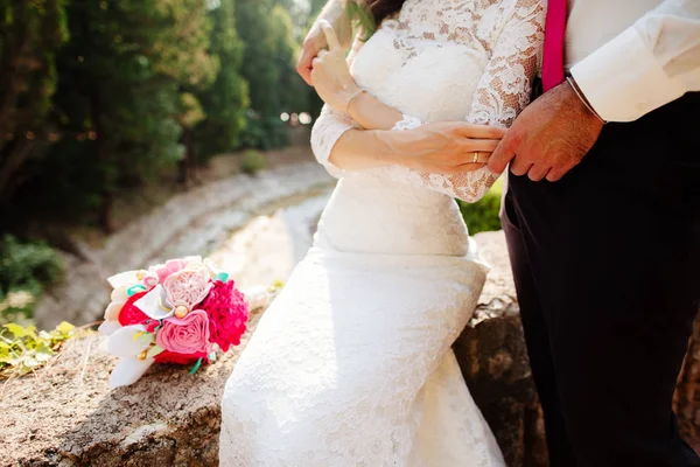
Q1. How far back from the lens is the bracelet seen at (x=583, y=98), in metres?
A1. 0.693 metres

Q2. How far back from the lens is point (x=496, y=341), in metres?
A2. 1.141 metres

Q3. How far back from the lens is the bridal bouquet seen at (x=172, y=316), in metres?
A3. 0.939 metres

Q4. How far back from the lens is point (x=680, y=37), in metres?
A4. 0.632 metres

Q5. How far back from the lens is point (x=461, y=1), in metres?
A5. 0.867 metres

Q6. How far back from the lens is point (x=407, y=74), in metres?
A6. 0.869 metres

